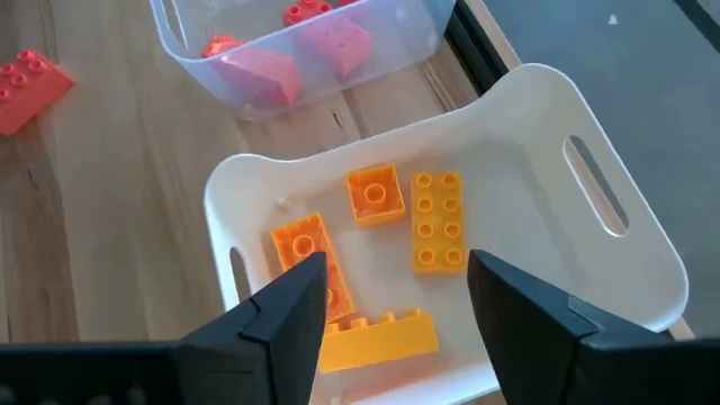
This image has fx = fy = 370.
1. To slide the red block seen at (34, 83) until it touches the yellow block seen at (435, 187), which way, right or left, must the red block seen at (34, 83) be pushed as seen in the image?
Right.
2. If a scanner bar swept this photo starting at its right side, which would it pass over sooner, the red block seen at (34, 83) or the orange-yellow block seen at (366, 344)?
The orange-yellow block.
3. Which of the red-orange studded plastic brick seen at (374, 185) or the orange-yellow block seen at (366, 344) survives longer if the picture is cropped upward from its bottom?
The red-orange studded plastic brick.
